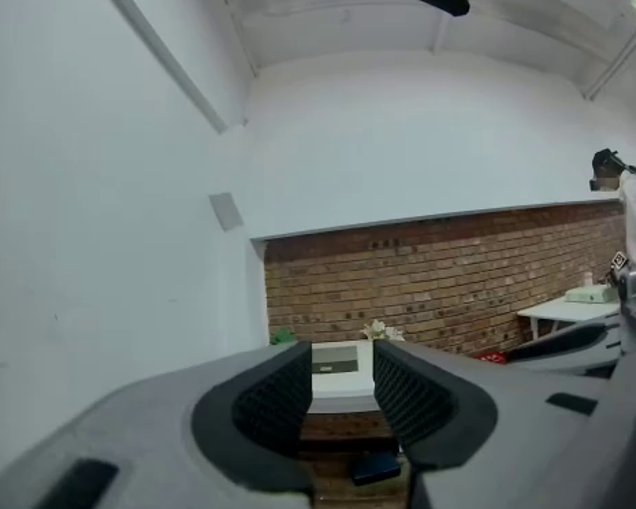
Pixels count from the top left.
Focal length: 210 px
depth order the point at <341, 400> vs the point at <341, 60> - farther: the point at <341, 60>
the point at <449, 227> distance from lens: 1.163 metres
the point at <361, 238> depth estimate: 1.270 metres
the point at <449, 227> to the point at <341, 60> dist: 1.737 metres
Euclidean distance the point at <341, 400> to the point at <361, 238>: 0.909 metres
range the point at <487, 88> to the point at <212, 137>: 2.242 metres
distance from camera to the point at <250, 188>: 1.301 metres
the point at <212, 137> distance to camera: 1.147 metres
